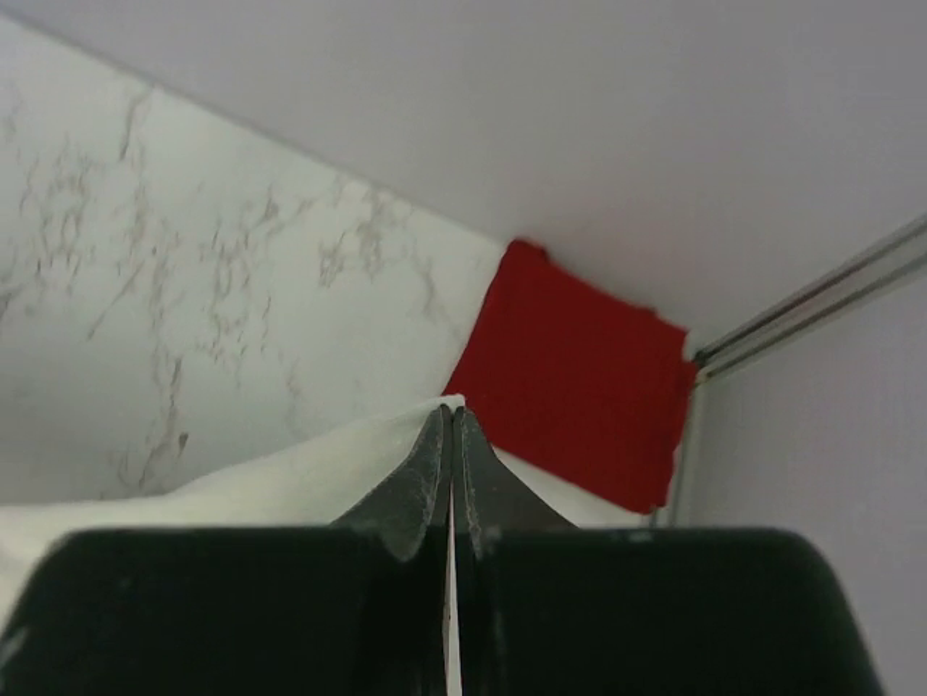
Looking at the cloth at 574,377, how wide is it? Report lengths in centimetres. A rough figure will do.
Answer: 22 centimetres
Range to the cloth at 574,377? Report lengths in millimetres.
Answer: 545 millimetres
